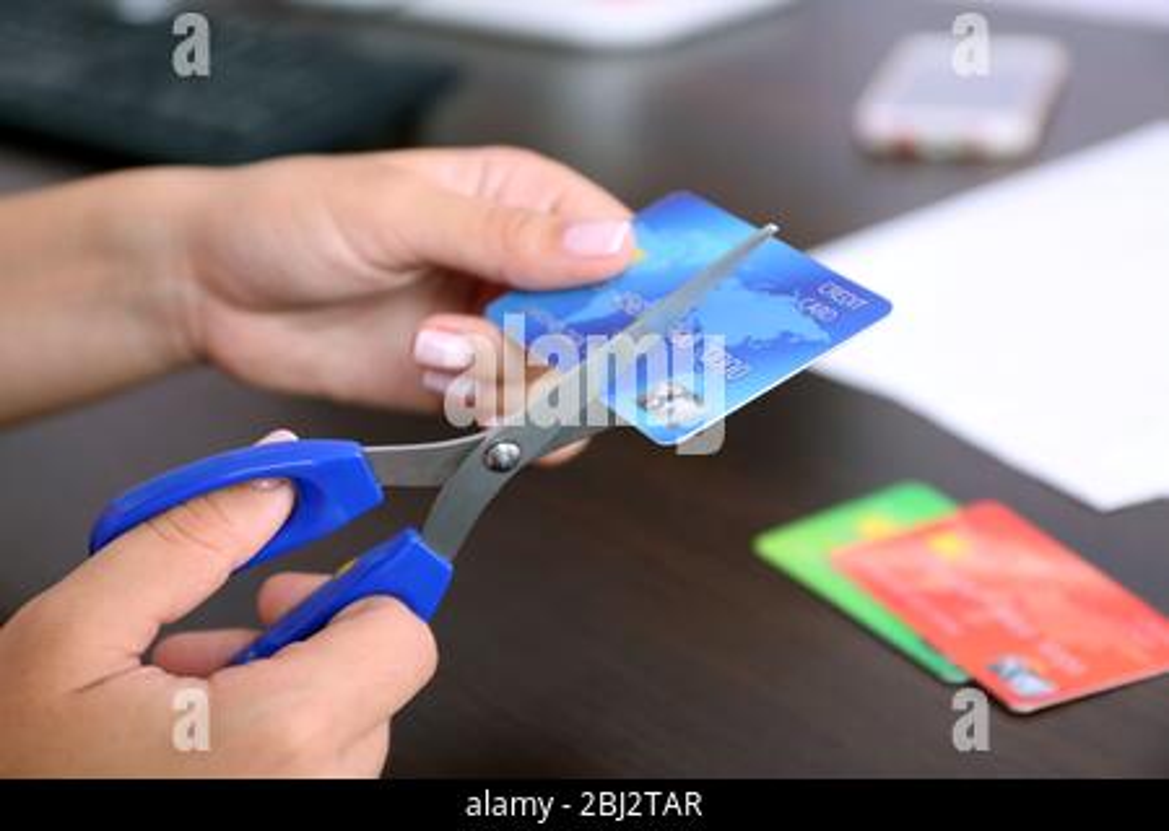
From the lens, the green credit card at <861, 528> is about 61.0 centimeters away.
